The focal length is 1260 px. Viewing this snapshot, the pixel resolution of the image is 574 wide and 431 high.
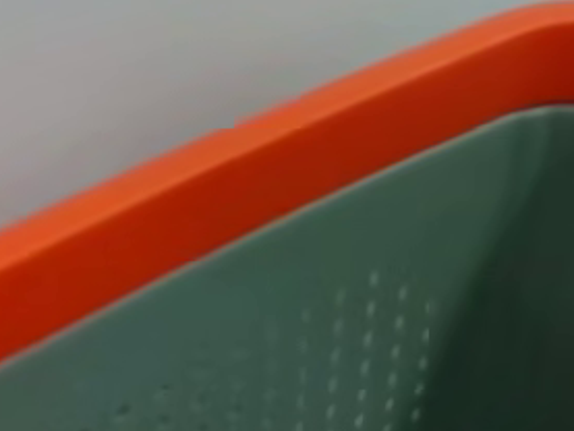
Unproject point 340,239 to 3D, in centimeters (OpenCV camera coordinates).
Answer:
(1.2, 0.5, 27.5)

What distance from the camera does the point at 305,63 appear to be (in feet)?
0.959

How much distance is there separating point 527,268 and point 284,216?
0.294ft

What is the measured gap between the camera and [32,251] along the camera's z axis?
0.219m

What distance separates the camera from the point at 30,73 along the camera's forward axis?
9.37 inches

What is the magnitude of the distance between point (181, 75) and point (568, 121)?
9.4 cm

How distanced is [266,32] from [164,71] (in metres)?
0.028

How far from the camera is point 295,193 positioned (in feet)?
0.848

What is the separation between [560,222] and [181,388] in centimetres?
10.8

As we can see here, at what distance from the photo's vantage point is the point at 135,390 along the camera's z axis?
25.6cm

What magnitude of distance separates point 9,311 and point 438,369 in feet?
0.480

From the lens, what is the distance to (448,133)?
0.925 ft

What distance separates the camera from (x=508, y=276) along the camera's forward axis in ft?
1.063

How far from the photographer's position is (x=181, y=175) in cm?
23.7

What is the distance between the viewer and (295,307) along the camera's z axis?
27.8 cm

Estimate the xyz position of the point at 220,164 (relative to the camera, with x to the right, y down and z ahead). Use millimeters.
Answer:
(-13, -10, 240)

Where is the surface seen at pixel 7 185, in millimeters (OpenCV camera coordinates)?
(-55, -6, 249)

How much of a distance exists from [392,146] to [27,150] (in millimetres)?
77
